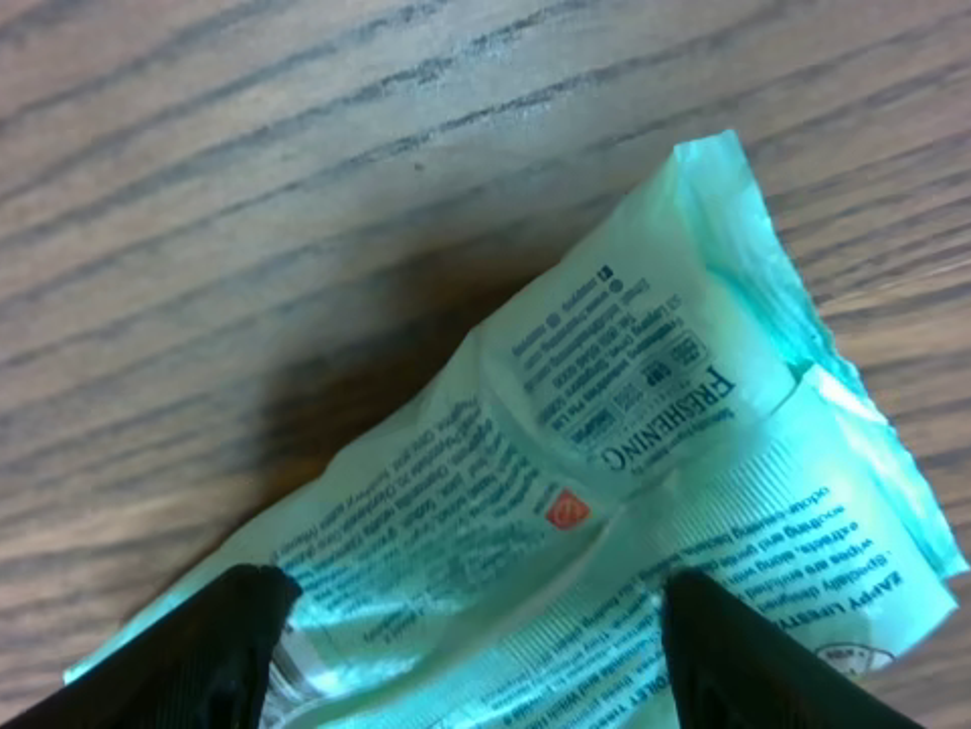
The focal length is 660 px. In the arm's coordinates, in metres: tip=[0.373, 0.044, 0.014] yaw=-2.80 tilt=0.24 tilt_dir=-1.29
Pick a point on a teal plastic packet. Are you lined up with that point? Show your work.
Teal plastic packet: pixel (644, 436)
Spot straight below the gripper: (471, 565)
Gap right in the picture ~ 0.026 m
Gap up in the picture ~ 0.024 m
Picture right, in the arm's axes = (cos(yaw), sin(yaw)) = (cos(-2.80), sin(-2.80)) = (-0.942, -0.335)
Picture up, in the arm's axes = (-sin(yaw), cos(yaw)) = (0.335, -0.942)
Move = gap right * picture right + gap up * picture up = 0.026 * (-0.942, -0.335) + 0.024 * (0.335, -0.942) = (-0.016, -0.031) m
Target = tip + move = (0.373, 0.044) + (-0.016, -0.031) = (0.357, 0.013) m
Distance to move = sqrt((-0.016)**2 + (-0.031)**2) = 0.035 m
Lined up (within 0.02 m)? 0.035 >= 0.02, so no
